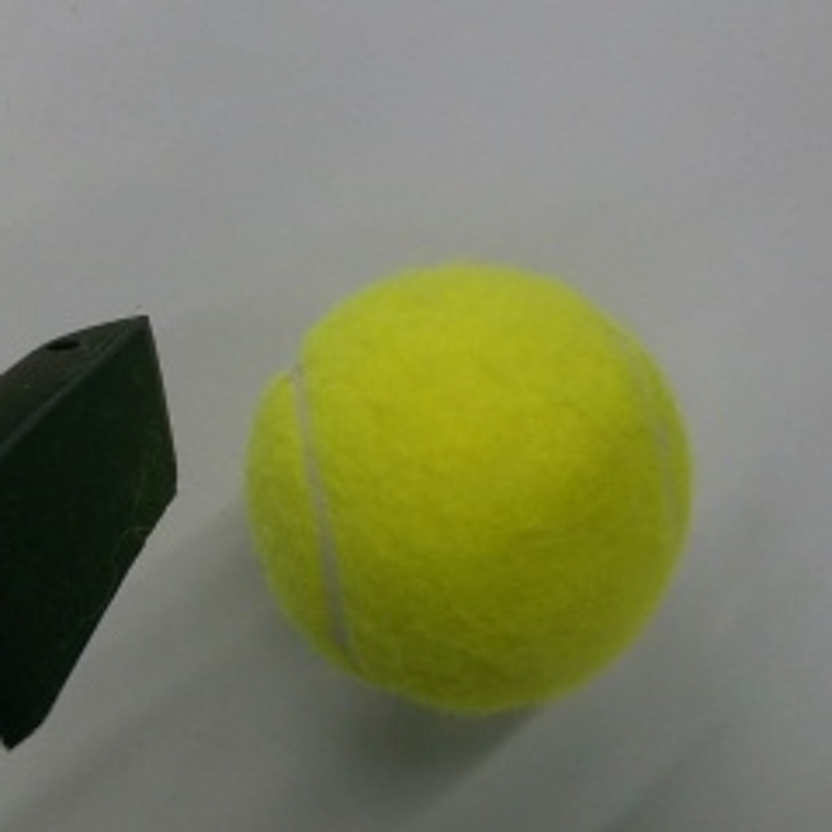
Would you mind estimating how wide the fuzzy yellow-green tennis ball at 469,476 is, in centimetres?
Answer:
About 5.7 cm, judging by the image.
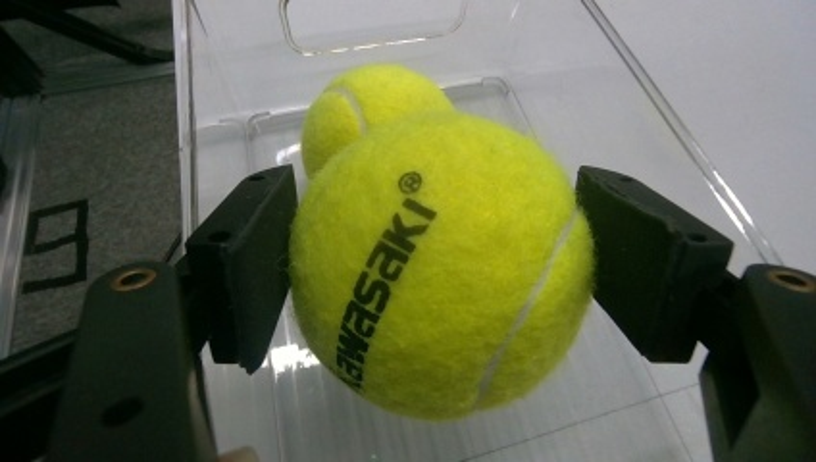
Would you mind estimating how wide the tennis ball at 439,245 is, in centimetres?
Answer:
About 5.4 cm, judging by the image.
